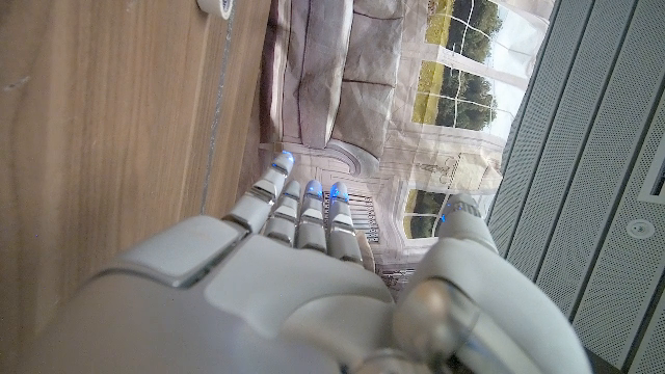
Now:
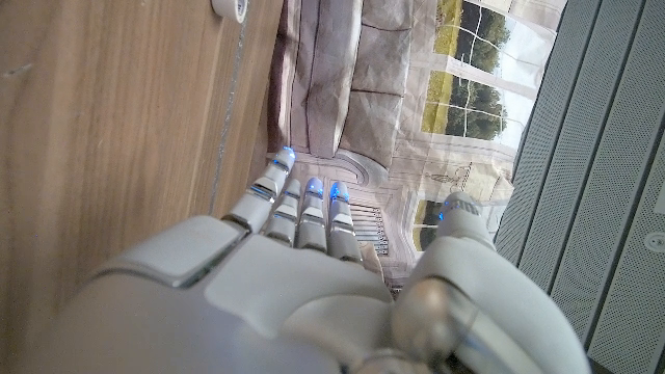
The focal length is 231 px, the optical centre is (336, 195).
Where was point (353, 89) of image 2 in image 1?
[345, 80]
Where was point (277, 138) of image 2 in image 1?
[270, 128]
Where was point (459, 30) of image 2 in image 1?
[451, 19]
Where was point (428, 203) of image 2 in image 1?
[419, 192]
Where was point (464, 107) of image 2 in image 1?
[455, 98]
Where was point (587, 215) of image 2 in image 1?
[575, 203]
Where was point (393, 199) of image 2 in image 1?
[384, 189]
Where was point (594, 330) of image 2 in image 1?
[576, 312]
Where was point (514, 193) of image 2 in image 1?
[506, 182]
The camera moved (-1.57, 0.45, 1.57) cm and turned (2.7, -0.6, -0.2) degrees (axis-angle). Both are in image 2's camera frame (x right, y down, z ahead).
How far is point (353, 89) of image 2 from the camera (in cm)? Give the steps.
In image 1: (345, 80)
Lens distortion: small, but non-square pixels can throw off triangulation
Depth by eye: about 64.3 cm
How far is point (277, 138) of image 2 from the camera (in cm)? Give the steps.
In image 1: (270, 128)
Lens distortion: small
With the camera's turn undone = (270, 128) rotated by (-2.7, 0.6, 0.2) degrees = (274, 140)
Parallax in x = 274 - 277 = -3 px, too small to triangulate
Depth by eye: about 60.4 cm
